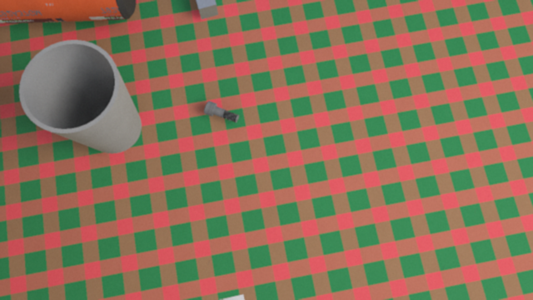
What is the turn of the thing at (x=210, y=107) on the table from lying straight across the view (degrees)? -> 22 degrees
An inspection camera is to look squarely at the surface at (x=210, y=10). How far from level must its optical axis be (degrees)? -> 1 degree
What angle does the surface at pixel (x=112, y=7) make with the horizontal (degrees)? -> 73 degrees
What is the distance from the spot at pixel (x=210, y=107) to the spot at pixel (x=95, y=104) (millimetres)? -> 102 mm
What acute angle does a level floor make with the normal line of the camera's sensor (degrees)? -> 76 degrees
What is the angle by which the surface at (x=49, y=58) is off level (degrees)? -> 84 degrees
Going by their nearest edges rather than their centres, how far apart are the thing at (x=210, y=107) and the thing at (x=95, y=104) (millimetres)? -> 57 mm
